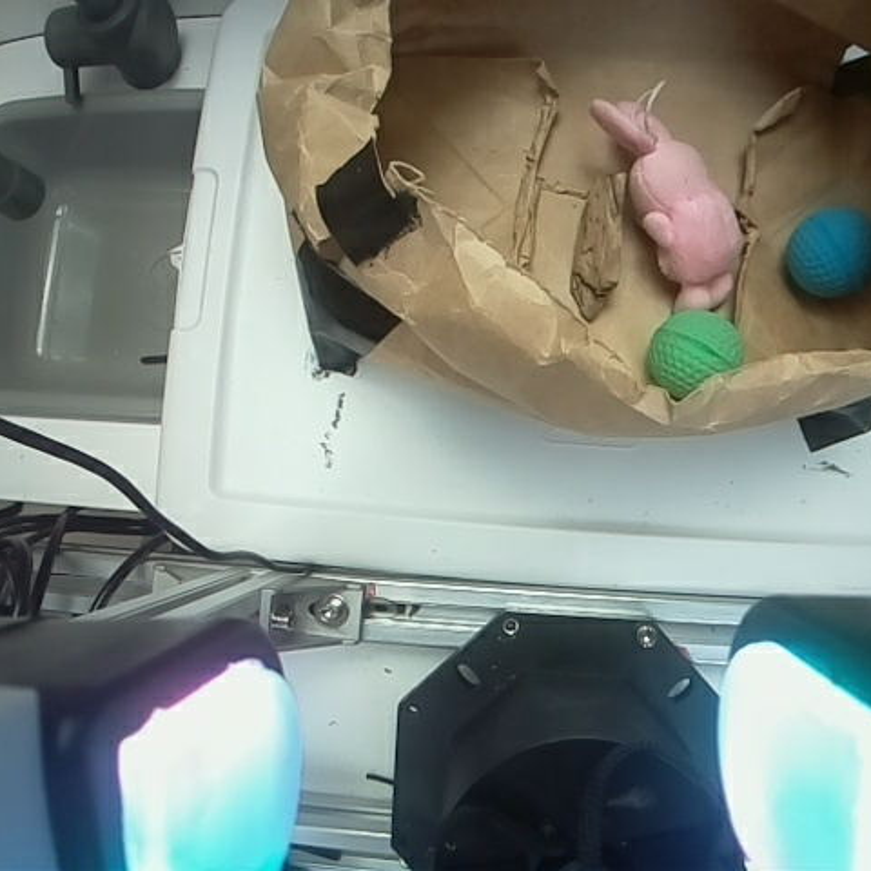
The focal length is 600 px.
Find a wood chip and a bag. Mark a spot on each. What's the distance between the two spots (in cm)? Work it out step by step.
Wood chip: pixel (597, 256), depth: about 26.8 cm
Bag: pixel (481, 289), depth: about 16.4 cm
Difference across the image: about 6.6 cm
Depth difference = 26.8 - 16.4 = 10.4 cm
Total distance = sqrt(difference across the image^2 + depth difference^2) = sqrt(6.6^2 + 10.4^2) = 12.3 cm
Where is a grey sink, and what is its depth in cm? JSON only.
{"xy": [62, 256], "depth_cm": 36.2}
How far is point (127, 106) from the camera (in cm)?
31.1
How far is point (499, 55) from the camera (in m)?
0.289
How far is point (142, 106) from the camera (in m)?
0.311
